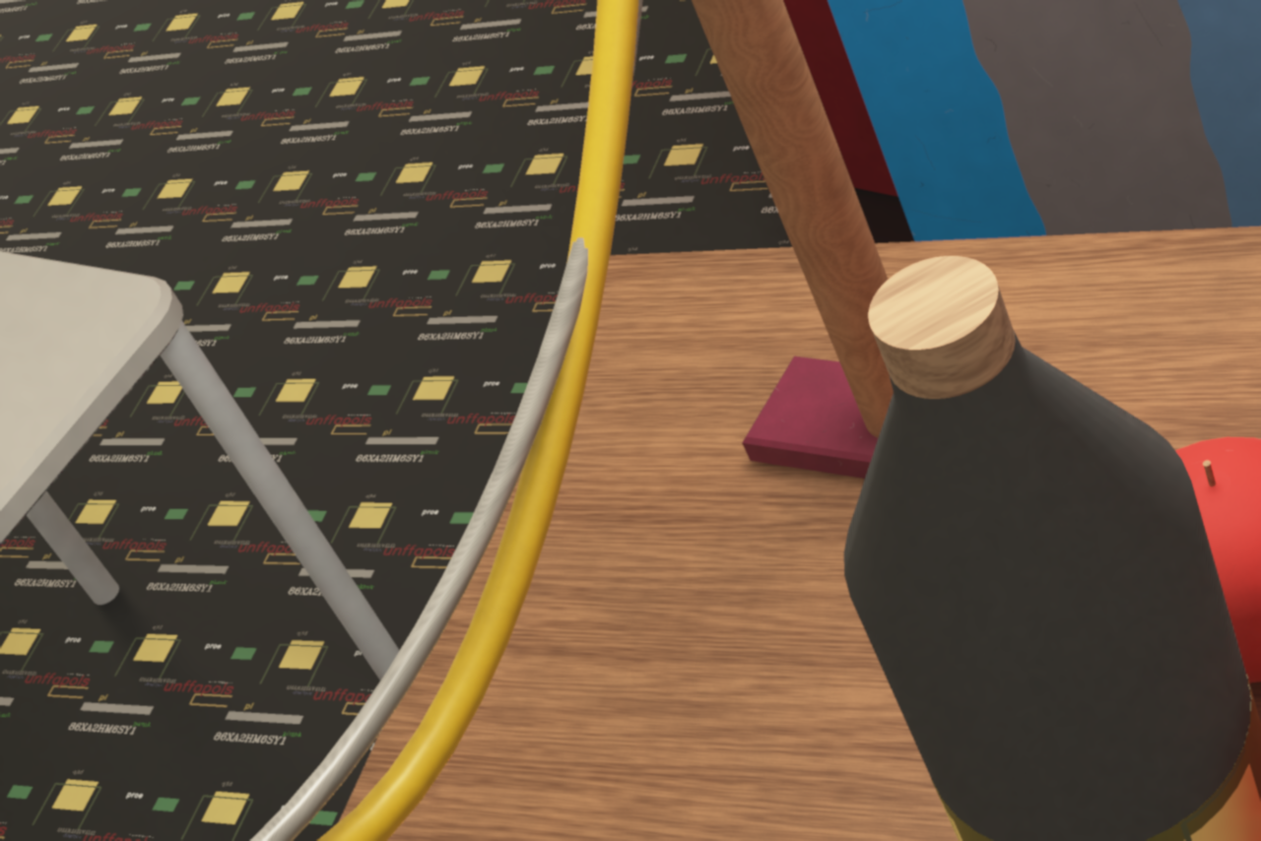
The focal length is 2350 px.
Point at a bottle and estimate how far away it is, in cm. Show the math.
Location: (1043, 590)
Endpoints: (859, 616), (1202, 518)
Size in the image = √((1202 − 859)² + (616 − 518)²) = 357 px
Real size ≈ 8.5 cm
Depth = focal length × real size / size in the image = 2350 × 8.5 / 357 = 56.0 cm
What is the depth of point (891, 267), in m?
1.03
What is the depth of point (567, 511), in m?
0.99
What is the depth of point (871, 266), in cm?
87.5
